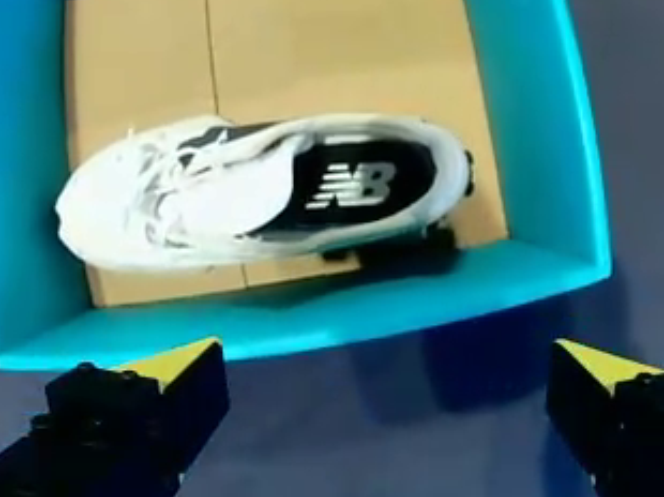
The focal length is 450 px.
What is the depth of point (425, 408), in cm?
34.9
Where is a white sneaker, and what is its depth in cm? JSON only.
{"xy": [264, 187], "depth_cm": 22.0}
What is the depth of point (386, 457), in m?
0.345
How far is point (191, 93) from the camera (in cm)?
32.8
